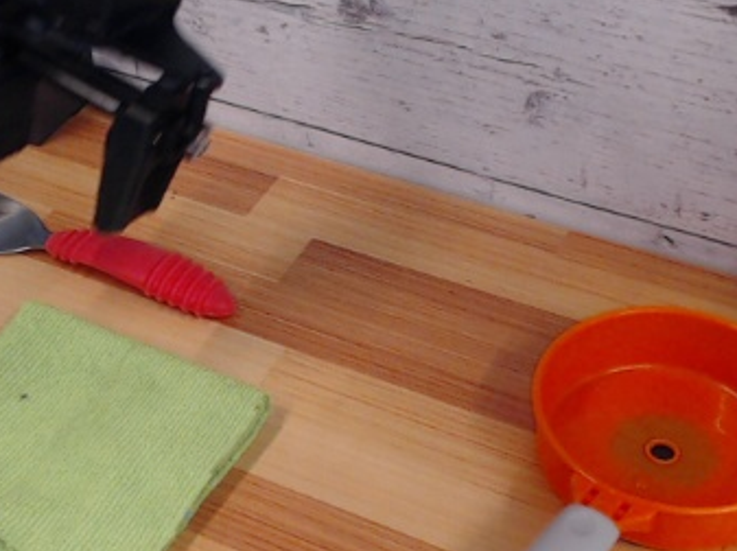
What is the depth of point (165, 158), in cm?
42.8
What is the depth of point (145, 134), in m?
0.412
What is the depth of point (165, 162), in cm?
44.5
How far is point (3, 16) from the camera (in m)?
0.435
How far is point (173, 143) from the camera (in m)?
0.421
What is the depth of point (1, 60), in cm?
43.9
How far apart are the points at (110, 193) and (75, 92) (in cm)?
3.4
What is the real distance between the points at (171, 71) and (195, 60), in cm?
1.1
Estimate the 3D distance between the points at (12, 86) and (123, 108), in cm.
5.8
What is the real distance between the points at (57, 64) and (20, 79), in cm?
3.0
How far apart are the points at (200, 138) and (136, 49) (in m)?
0.033
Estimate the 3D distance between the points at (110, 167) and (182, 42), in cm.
4.6
